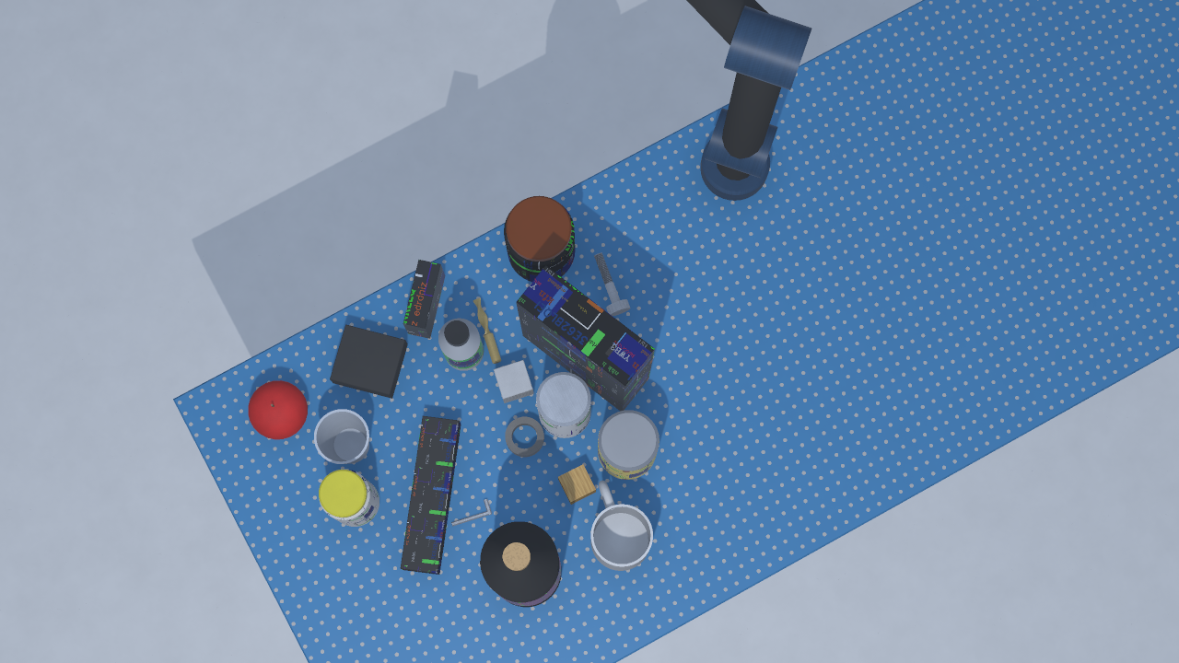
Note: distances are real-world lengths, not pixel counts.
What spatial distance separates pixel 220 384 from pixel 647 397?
54.3 cm

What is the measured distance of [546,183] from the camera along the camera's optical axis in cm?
310.1

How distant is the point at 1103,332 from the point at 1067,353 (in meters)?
0.054

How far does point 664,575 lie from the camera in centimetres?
227.6

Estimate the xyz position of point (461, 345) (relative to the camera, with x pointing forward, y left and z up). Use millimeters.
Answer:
(2207, 155, -17)

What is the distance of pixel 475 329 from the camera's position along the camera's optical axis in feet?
7.336

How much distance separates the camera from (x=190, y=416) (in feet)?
7.587

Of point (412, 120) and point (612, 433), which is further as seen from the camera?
point (412, 120)

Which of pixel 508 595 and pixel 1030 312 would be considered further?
pixel 1030 312

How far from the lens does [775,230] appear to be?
235.6 centimetres

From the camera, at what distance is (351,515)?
216.7cm

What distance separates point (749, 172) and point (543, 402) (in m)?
0.381

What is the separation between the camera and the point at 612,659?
2257 millimetres

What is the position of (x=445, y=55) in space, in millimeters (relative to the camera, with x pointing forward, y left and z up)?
(3143, 248, 475)

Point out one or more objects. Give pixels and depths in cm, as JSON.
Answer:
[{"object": "block", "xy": [577, 484], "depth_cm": 226.1}]

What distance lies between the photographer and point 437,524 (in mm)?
2250

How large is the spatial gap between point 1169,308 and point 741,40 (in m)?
0.807

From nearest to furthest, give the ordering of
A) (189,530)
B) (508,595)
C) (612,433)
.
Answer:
(508,595) < (612,433) < (189,530)
